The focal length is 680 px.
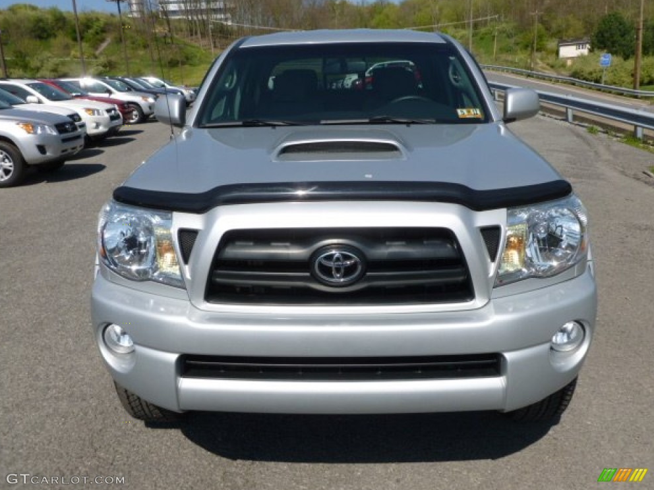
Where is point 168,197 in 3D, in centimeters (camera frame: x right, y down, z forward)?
(-59, -18, 254)

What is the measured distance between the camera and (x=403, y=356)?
7.88ft

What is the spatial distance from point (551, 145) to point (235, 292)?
11.8 m

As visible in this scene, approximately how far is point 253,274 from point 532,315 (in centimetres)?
102

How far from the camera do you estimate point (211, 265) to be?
244cm

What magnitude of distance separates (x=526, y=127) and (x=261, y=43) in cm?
1337

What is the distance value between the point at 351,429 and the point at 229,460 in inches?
22.8

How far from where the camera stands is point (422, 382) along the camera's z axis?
7.98ft

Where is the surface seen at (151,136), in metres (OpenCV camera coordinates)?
(-4.74, -2.94, 18.25)

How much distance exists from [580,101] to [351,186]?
627 inches

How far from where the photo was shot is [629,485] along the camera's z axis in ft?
8.90

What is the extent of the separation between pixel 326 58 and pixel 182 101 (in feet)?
3.01

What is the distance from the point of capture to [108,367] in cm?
272

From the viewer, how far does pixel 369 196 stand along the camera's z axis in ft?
7.84

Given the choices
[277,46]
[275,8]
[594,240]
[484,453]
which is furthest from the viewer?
[275,8]

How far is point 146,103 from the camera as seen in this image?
2152 centimetres

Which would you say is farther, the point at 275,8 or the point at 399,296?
the point at 275,8

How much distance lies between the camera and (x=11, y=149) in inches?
415

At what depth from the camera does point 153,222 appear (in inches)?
100

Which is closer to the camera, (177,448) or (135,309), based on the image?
(135,309)

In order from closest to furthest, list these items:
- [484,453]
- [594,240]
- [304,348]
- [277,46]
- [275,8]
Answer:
[304,348]
[484,453]
[277,46]
[594,240]
[275,8]

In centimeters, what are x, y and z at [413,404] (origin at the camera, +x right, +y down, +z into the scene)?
(31, 57, 244)

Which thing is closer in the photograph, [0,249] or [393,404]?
[393,404]
